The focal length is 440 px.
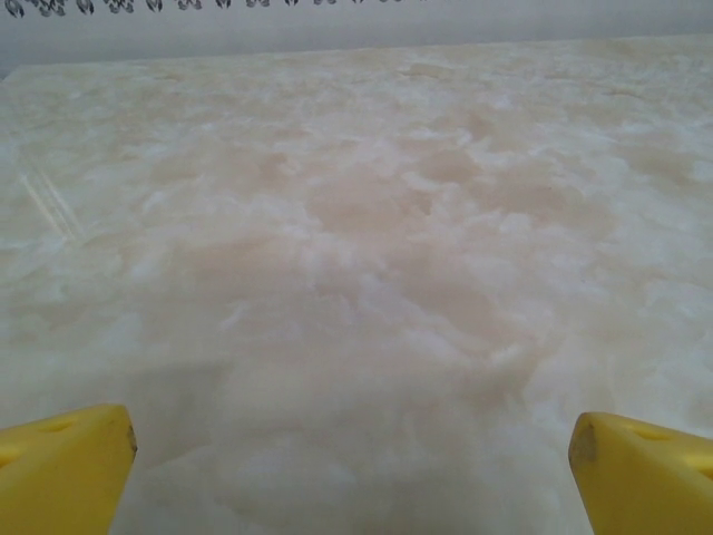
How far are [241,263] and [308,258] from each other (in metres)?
0.03

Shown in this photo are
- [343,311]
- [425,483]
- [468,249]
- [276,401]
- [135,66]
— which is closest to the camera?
[425,483]

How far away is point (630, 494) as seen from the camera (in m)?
0.07

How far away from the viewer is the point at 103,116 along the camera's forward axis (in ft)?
1.08

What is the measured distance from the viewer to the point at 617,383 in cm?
17.1

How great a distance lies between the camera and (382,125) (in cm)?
31.2

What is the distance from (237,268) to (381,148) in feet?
0.43

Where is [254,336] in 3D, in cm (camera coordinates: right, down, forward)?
(-4.1, 2.8, 19.0)

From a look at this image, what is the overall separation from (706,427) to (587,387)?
0.04 metres

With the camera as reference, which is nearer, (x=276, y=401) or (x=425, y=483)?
(x=425, y=483)

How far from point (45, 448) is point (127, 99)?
1.140 feet

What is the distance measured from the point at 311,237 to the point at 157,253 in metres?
0.08

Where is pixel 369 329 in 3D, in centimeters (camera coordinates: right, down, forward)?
(0.9, 2.5, 19.1)

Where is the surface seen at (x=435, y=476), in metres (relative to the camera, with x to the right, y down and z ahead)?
(0.029, 0.070, 0.149)

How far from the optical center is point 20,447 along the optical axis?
71mm

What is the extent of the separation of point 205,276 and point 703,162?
0.31 meters

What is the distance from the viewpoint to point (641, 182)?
26.0 cm

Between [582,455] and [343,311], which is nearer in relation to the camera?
[582,455]

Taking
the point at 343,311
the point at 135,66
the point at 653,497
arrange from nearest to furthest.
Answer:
the point at 653,497
the point at 343,311
the point at 135,66

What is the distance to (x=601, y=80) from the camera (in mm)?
355

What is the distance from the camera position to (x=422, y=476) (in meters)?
0.15

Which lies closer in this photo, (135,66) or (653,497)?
(653,497)

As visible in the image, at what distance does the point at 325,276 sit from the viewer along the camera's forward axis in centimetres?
21.3
